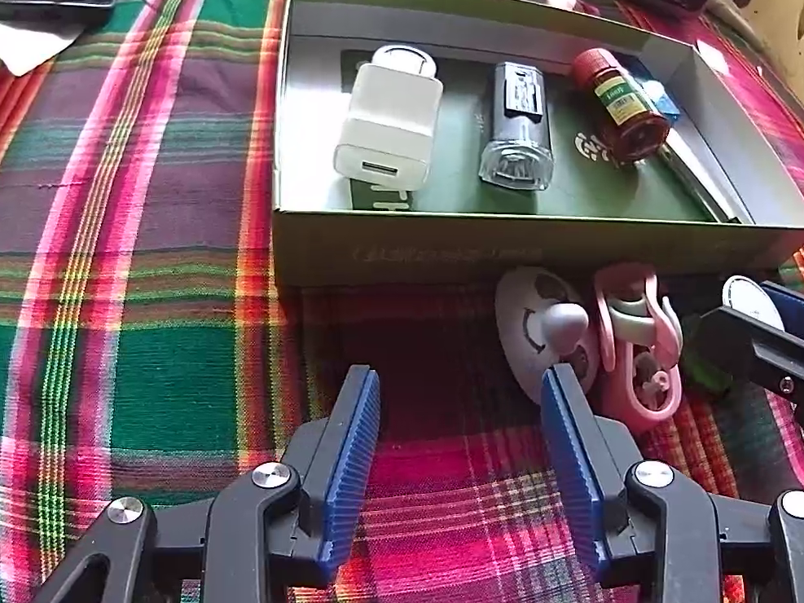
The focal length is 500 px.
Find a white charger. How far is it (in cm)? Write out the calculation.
Location: (389, 120)
Edges: (348, 106), (434, 130)
Size in the image = √((434 − 348)² + (130 − 106)²) = 89 px
True size ≈ 3.1 cm
Distance from the camera = focal length × true size / size in the image = 500 × 3.1 / 89 = 17.4 cm
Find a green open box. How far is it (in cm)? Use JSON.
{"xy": [540, 250], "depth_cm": 15.6}
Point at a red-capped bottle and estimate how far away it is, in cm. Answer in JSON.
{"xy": [621, 99], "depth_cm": 21.7}
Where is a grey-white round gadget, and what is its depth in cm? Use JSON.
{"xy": [544, 327], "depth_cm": 13.9}
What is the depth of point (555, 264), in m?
0.166
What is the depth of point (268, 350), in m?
0.136
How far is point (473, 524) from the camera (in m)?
0.122
